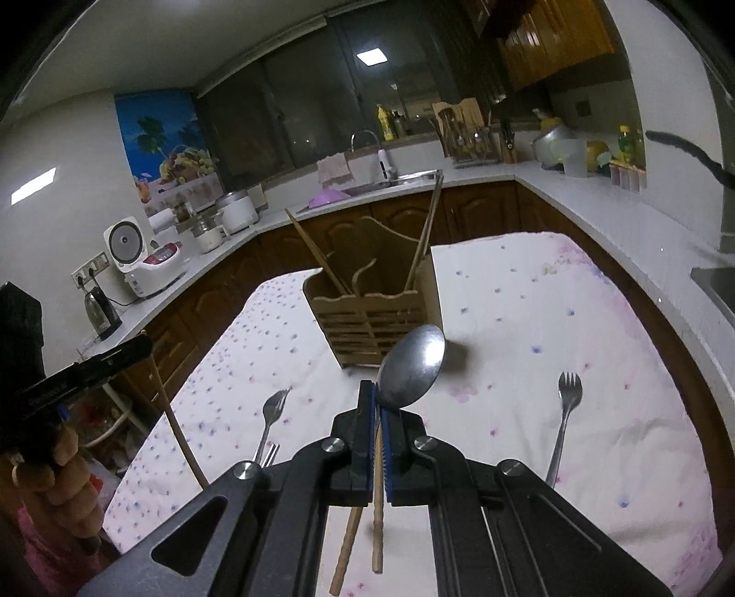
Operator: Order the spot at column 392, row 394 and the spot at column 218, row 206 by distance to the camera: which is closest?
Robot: spot at column 392, row 394
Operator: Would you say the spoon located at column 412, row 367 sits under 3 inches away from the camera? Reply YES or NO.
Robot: NO
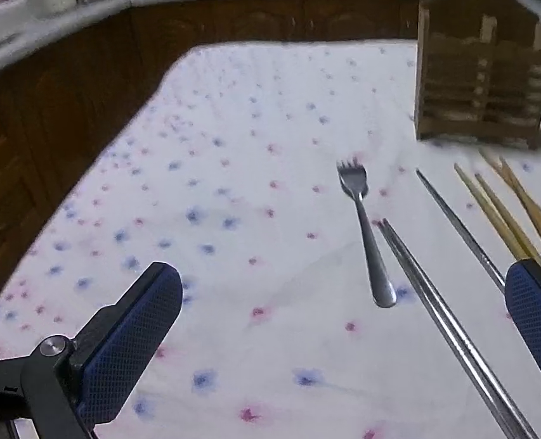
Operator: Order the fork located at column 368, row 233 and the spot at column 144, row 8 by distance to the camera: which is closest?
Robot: fork located at column 368, row 233
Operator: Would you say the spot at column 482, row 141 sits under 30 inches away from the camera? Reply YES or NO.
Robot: YES
